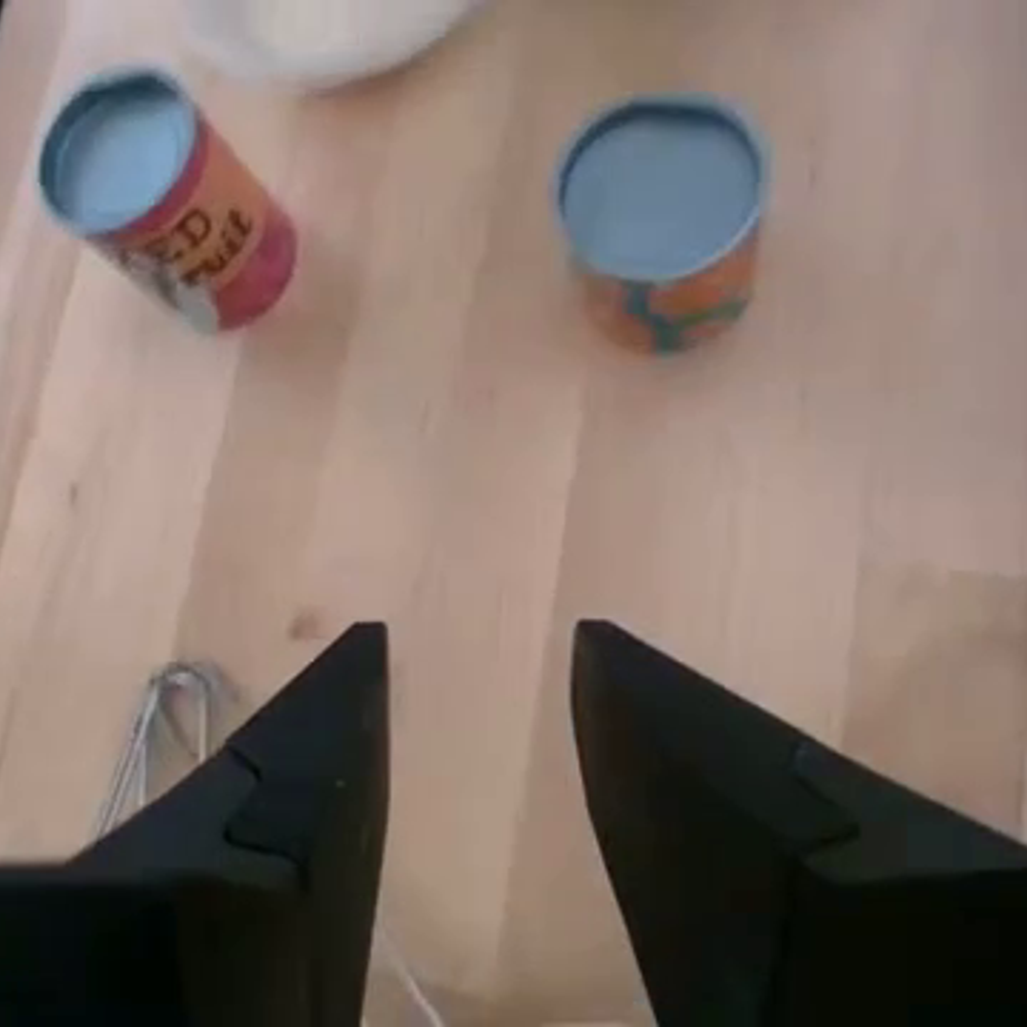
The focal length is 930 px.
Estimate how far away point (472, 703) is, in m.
0.316
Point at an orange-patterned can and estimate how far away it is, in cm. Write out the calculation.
Location: (149, 184)
Edge pixels: (115, 259), (228, 146)
Size in pixels = √((228 - 115)² + (259 - 146)²) = 160 px
Real size ≈ 5.6 cm
Distance = focal length × real size / size in pixels = 930 × 5.6 / 160 = 32.5 cm
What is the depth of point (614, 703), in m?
0.089
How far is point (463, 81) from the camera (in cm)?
37.5
